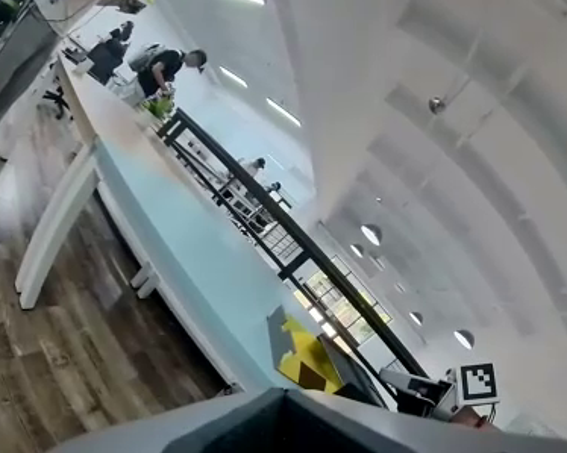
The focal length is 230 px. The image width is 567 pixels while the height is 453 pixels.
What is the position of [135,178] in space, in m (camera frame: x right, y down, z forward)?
(-0.392, -0.145, 0.568)

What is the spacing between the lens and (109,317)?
0.937 meters

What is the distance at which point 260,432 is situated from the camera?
0.067m

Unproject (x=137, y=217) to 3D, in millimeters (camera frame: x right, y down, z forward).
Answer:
(-323, -32, 469)

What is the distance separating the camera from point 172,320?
1.319 meters

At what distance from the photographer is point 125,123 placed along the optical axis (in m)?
0.960

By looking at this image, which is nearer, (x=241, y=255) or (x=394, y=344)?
(x=241, y=255)

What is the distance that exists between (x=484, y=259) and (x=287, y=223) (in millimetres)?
4121

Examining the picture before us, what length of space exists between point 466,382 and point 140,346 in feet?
4.242

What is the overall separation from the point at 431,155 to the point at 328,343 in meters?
3.868

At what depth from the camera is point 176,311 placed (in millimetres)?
1332

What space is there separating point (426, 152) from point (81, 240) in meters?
4.364

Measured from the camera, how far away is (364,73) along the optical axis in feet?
8.981

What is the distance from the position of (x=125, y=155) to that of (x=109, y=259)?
3.289 ft

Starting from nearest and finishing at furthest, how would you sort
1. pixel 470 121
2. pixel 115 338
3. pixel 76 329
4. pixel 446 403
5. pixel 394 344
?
1. pixel 446 403
2. pixel 76 329
3. pixel 115 338
4. pixel 394 344
5. pixel 470 121

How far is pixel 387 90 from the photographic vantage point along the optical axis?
3.285 meters

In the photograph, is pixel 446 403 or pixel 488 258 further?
pixel 488 258

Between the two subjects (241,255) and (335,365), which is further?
(241,255)

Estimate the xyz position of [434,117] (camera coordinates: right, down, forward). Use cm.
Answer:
(209.0, -164.2, 290.7)

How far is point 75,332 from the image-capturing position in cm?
70.8

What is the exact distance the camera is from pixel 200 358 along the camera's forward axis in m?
1.233

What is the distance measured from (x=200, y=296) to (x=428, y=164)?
419.0 cm

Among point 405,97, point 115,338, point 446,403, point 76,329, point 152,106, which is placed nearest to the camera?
point 446,403
